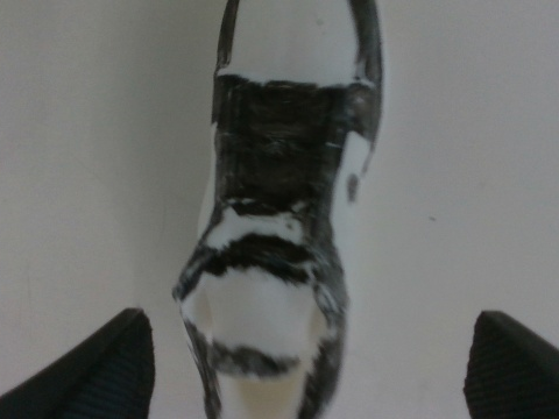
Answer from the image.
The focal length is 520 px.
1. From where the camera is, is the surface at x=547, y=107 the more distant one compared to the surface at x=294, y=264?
yes
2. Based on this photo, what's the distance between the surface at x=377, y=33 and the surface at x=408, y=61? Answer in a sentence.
It's about 1.4 cm.
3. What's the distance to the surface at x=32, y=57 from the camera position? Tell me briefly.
Approximately 20.5 cm.
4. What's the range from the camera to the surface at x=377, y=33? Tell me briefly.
Estimated at 17.7 cm.
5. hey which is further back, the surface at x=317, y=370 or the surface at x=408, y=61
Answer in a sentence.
That's the surface at x=408, y=61.
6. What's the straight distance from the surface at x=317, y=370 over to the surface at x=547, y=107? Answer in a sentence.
It's about 11.5 cm.
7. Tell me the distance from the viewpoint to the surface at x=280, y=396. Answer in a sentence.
The camera is 14.5 cm from the surface at x=280, y=396.
